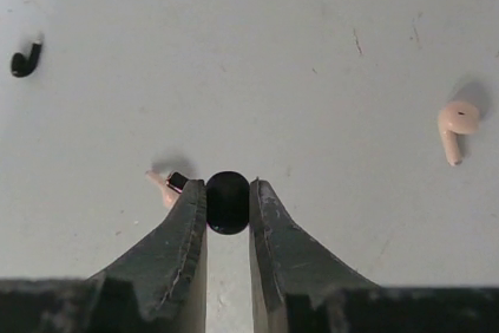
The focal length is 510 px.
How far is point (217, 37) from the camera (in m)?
0.296
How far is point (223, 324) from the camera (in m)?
0.333
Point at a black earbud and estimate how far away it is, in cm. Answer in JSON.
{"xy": [21, 63], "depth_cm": 36.3}
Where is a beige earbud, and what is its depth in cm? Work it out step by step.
Pixel: (459, 113)
Opposite edges: (445, 149), (467, 103)
Apparent size = √((467 − 445)² + (149 − 103)²) = 51 px
True size ≈ 2.4 cm
Depth = focal length × true size ÷ apparent size = 510 × 2.4 ÷ 51 = 24.0 cm
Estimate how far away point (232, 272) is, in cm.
32.2
